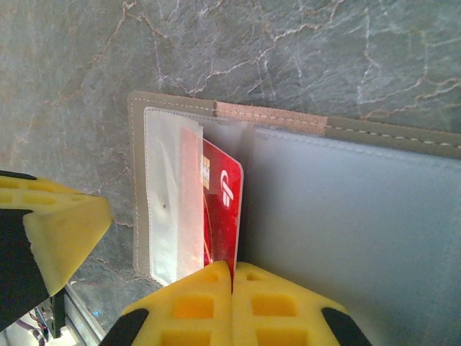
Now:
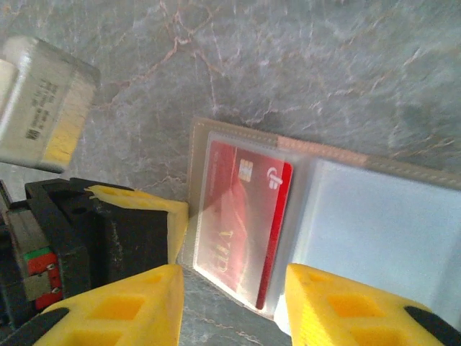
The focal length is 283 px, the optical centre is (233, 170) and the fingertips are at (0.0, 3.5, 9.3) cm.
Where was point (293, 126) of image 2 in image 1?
[237, 90]
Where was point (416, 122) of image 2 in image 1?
[396, 60]
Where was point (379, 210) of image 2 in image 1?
[333, 194]
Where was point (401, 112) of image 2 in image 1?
[373, 47]
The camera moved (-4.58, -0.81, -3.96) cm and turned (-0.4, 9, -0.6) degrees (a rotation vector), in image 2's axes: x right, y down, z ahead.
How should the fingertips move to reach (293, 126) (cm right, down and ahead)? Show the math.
In image 1: (237, 90)
Lens distortion: small
With the camera's turn undone = (237, 90) rotated by (0.4, -9, 0.6) degrees = (193, 87)
Shift in x = 193 - 293 = -100 px
Pixels from centre = 193 - 233 = -40 px
Depth = (focal length * move right - pixels from centre * move ahead) / shift = (283 * (-4.58) - (-40) * (-3.96)) / (-100) = (-1296.14 - 158.4) / (-100) = -1454.54 / (-100) = 14.5 cm
Right of the camera = (x - centre x) * depth / focal length = (293 - 233) * 14.5 / 283 = 3.1 cm
Down from the camera = (y - centre y) * depth / focal length = (126 - 170) * 14.5 / 283 = -2.3 cm
From the fingertips = (right, down, depth) - fingertips = (3.1, -2.3, 14.5) - (0.0, 3.5, 9.3) = (3.1, -5.8, 5.2) cm
Between the fingers? no
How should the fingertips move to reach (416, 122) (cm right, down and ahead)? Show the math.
In image 1: (396, 60)
Lens distortion: small
With the camera's turn undone = (396, 60) rotated by (0.4, -9, 0.6) degrees = (343, 67)
Shift in x = 343 - 416 = -73 px
Pixels from centre = 343 - 233 = 110 px
Depth = (focal length * move right - pixels from centre * move ahead) / shift = (283 * (-4.58) - 110 * (-3.96)) / (-73) = (-1296.14 - (-435.6)) / (-73) = -860.54 / (-73) = 11.8 cm
Right of the camera ~ 7.8 cm
Down from the camera ~ -2.0 cm
From the fingertips = (right, down, depth) - fingertips = (7.8, -2.0, 11.8) - (0.0, 3.5, 9.3) = (7.8, -5.5, 2.5) cm
Between the fingers? no
